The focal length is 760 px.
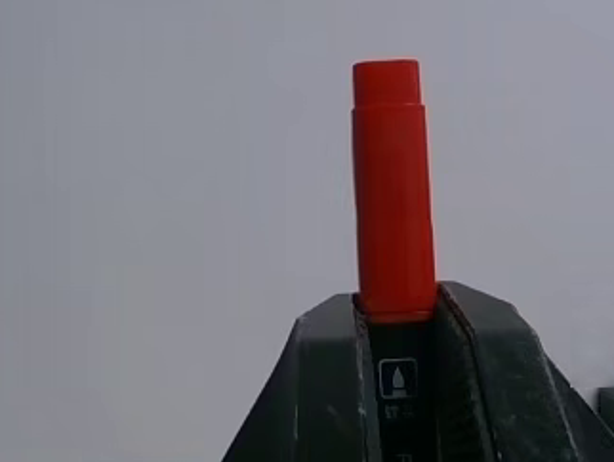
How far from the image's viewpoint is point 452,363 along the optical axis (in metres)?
0.08

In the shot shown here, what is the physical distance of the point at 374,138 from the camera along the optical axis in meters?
0.10

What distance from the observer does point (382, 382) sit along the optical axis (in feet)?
0.30

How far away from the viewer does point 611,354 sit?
2.207ft

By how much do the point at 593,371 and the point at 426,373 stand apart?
2.099 ft

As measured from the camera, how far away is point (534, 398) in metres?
0.07

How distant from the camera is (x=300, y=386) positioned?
0.07 meters

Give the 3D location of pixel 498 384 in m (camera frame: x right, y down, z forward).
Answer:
(0.018, 0.015, 0.071)

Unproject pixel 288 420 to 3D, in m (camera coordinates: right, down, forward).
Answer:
(-0.002, 0.018, 0.070)

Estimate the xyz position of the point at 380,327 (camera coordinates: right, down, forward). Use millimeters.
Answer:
(9, 12, 94)

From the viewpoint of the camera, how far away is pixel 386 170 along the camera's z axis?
0.10m

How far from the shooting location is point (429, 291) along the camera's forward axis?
9.5 centimetres

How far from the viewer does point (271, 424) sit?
0.232 ft
